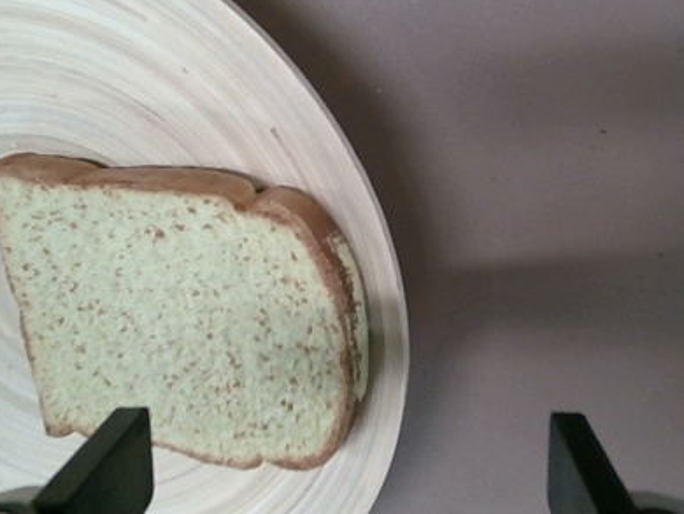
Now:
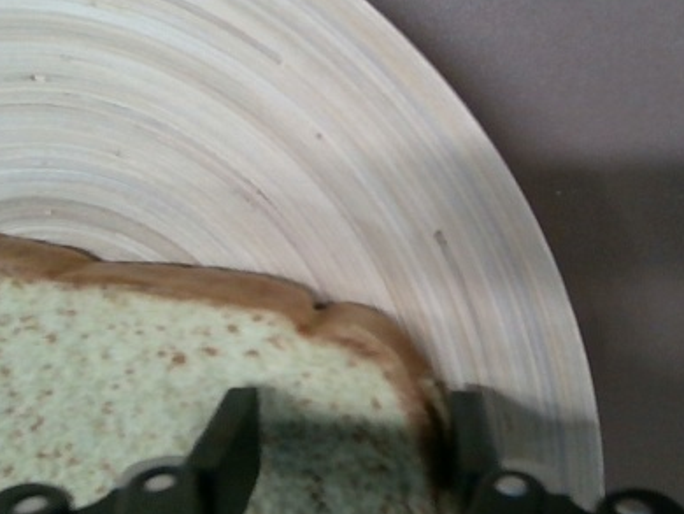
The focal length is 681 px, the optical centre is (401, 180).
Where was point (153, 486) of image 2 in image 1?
on the gripper
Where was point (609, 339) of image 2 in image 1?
[429, 194]
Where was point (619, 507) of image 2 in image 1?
on the gripper
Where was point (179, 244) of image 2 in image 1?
[110, 157]
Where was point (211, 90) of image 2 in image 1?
[106, 44]
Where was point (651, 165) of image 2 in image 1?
[440, 63]
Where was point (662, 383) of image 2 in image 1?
[470, 222]
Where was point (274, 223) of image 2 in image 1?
[170, 135]
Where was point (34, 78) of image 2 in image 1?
out of view
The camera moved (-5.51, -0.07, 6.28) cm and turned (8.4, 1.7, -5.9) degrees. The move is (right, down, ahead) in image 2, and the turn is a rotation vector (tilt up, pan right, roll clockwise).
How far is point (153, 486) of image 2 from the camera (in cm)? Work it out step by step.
Same point in image 1: it moves with the camera, so can't triangulate
Depth by eye ≈ 11.4 cm
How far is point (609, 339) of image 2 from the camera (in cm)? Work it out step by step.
Same point in image 1: (429, 194)
Lens distortion: small
Without the rotation = (429, 194) rotated by (-8.4, -1.7, 5.9) degrees = (402, 297)
Disparity in x = 402 − 609 = -207 px
Pixels from centre = 402 − 401 = 1 px
Depth = (focal length × move right − pixels from centre × move ahead) / disparity = (681 × (-5.51) − 1 × 6.28) / (-207) = (-3752.31 − 6.28) / (-207) = -3758.59 / (-207) = 18.2 cm
